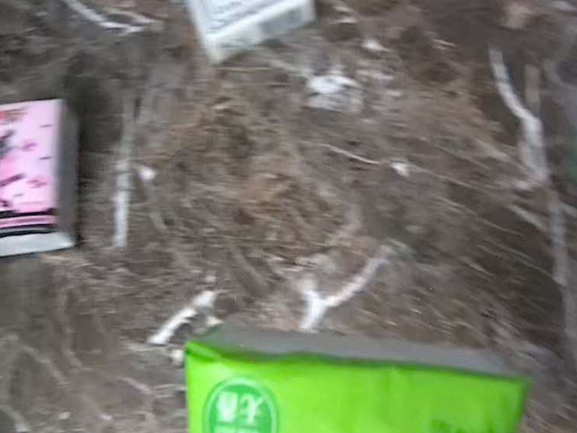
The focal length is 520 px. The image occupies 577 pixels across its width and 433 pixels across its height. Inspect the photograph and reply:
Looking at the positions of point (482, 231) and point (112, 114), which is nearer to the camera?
point (482, 231)

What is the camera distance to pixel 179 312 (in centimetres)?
27.1

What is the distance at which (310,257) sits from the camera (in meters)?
0.268

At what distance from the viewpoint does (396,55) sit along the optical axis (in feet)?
0.981

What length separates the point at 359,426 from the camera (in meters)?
0.065

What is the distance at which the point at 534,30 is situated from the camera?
287mm

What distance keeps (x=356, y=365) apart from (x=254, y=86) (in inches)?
10.24

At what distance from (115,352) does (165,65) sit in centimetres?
16.0

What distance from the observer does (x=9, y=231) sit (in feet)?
0.907

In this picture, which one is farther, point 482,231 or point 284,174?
point 284,174

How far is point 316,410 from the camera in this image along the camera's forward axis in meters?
0.066

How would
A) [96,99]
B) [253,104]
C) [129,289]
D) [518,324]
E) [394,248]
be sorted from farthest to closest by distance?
[96,99], [253,104], [129,289], [394,248], [518,324]

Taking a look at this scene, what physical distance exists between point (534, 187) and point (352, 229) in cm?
9.5

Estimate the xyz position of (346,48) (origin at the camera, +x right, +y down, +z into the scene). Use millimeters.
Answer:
(36, -90, 307)

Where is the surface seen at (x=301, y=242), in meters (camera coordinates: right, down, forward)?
(0.008, 0.014, 0.271)

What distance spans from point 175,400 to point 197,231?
8.2cm

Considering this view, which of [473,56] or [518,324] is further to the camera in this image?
[473,56]

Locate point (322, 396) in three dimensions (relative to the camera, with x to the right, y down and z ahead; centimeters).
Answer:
(0.5, 2.2, 6.6)

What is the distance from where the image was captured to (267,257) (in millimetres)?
272

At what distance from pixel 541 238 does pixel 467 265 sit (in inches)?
1.52

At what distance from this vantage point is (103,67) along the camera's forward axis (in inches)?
13.21

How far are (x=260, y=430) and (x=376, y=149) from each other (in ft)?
0.749

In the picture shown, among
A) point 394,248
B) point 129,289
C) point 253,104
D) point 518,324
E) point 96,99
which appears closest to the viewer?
point 518,324
